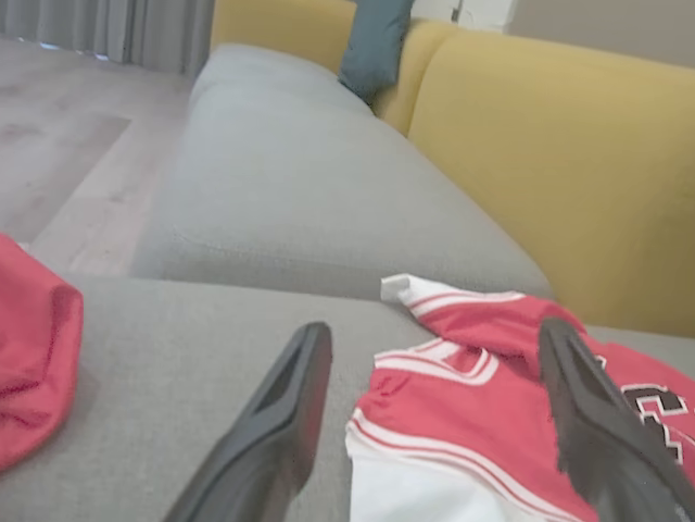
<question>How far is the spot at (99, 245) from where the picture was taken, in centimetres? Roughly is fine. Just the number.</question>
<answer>126</answer>
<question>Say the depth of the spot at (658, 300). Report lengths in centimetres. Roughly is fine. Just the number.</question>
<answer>69</answer>
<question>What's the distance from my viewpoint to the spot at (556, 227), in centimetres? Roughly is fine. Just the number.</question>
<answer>83</answer>
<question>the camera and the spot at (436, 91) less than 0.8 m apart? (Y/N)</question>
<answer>N</answer>
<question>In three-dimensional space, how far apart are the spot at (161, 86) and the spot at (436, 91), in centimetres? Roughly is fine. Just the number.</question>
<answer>205</answer>
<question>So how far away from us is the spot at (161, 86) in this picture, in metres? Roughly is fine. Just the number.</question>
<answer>3.07</answer>
